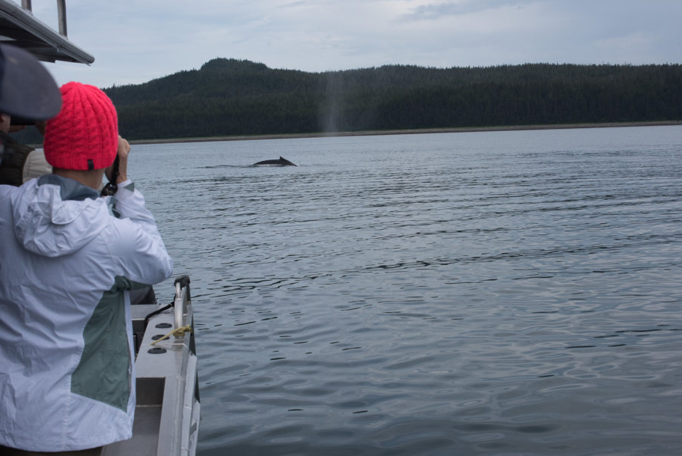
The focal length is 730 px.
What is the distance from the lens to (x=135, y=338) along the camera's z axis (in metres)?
5.84

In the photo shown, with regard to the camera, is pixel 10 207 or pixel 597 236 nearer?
pixel 10 207

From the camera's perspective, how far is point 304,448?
6330mm

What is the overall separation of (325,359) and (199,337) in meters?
2.07

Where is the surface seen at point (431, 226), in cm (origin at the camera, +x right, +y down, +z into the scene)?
(243, -4, 1947)

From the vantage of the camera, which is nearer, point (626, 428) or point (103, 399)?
point (103, 399)

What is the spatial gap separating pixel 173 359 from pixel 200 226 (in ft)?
57.1

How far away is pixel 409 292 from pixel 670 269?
4755mm

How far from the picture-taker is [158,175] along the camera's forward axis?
5231 centimetres

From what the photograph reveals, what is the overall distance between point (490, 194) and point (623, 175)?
1001 cm

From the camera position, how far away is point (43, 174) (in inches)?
145

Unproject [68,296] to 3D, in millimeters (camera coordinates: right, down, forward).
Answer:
(-1018, 257, 2727)

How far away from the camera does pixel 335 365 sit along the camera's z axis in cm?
844

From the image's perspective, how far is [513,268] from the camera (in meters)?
13.2

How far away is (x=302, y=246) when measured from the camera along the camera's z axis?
668 inches

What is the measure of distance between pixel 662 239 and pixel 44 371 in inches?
609

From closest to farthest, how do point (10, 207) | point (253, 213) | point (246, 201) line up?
point (10, 207) < point (253, 213) < point (246, 201)

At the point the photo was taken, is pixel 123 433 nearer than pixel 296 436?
Yes

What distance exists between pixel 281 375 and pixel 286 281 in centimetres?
491

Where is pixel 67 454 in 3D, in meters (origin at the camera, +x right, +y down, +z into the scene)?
(-1.02, 0.84, 2.73)

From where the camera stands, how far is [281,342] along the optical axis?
370 inches

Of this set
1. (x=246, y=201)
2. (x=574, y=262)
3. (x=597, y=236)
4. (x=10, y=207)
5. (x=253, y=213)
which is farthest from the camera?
(x=246, y=201)

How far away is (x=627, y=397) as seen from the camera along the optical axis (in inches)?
279
